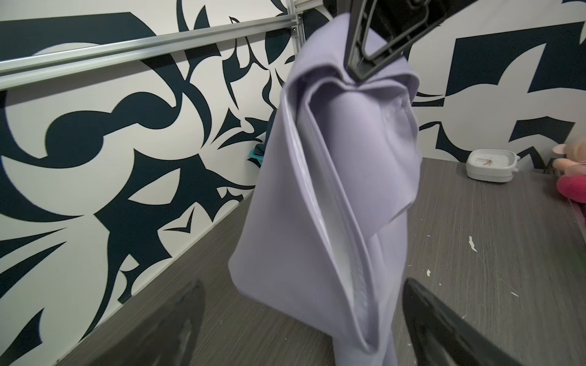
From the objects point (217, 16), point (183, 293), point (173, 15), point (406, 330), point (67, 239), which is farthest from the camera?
point (217, 16)

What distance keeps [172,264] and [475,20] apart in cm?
89.6

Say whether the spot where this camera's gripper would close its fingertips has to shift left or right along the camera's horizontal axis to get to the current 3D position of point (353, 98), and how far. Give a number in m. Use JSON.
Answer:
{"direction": "right", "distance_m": 0.033}

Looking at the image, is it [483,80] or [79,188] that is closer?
[79,188]

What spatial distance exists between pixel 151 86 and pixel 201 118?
12.0cm

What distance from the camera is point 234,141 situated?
624mm

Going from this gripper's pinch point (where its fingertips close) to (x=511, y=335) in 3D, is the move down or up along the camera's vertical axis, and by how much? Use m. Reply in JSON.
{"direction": "down", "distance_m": 0.155}

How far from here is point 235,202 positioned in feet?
2.160

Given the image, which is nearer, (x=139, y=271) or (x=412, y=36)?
(x=412, y=36)

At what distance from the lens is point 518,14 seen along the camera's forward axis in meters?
0.444

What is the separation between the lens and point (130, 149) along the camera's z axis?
424mm

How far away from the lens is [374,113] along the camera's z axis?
0.133 m

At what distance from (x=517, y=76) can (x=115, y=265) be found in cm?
100.1

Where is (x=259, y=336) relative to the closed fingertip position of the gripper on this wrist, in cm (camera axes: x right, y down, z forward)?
(-6.7, 19.6, 24.0)

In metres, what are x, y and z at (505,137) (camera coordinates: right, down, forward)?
(0.562, -0.096, 0.560)

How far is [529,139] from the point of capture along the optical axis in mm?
535

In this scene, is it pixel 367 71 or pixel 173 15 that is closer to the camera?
pixel 367 71

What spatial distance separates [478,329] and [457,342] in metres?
0.347

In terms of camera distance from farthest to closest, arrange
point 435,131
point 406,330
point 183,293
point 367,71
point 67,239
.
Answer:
point 435,131 > point 67,239 > point 406,330 > point 367,71 > point 183,293

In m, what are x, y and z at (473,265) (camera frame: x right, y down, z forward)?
(0.306, 0.149, 0.362)

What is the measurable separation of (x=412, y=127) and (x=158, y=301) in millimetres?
531

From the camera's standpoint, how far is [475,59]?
1.689 ft

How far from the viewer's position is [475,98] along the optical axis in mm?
555

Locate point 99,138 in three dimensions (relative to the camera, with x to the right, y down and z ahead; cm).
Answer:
(-37.8, -6.5, 38.4)

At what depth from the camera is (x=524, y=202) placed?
443 mm

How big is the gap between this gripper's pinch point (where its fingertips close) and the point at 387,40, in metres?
0.167

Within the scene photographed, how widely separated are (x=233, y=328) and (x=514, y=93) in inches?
31.36
